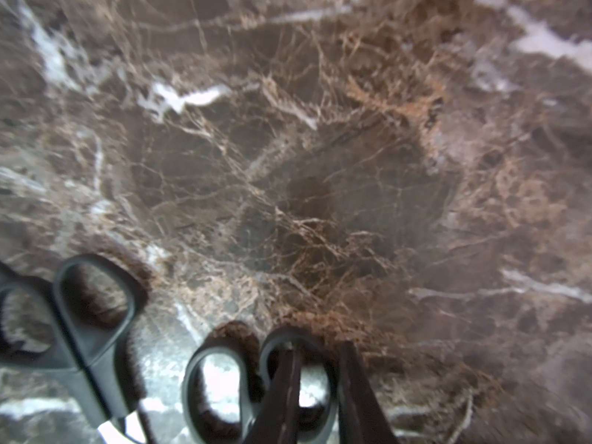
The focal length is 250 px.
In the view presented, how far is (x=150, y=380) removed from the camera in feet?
0.348

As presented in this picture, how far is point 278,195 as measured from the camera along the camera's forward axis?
97 millimetres

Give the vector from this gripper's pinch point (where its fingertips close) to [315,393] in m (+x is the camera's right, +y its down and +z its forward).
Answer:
(-0.004, 0.015, 0.008)

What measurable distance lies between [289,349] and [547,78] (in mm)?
140

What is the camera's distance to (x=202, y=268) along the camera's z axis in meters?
0.101

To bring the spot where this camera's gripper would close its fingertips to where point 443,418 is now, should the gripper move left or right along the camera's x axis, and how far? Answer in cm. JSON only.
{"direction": "right", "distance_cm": 5.0}

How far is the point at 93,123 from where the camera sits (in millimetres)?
98

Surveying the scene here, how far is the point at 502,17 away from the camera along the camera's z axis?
0.286 ft

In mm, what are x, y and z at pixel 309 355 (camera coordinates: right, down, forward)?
(6, 50, 101)

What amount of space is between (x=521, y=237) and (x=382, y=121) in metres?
0.071

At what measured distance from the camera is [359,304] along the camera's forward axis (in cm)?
9.9

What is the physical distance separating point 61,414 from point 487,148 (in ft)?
0.649

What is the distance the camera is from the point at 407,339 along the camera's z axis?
3.89 inches

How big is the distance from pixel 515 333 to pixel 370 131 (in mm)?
98

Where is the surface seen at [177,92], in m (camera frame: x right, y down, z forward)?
(-0.043, -0.045, 0.096)

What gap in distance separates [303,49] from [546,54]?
0.092 metres

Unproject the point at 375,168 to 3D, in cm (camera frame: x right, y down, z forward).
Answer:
(3.1, -1.9, 9.4)

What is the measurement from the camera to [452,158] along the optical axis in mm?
92

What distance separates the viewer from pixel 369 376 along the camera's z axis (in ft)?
0.330

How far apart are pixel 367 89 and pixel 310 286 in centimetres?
7.4

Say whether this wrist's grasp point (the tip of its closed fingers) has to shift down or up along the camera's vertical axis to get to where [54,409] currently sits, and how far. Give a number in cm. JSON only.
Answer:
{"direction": "down", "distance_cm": 2.0}

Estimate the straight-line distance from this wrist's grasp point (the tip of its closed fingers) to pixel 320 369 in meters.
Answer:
0.009
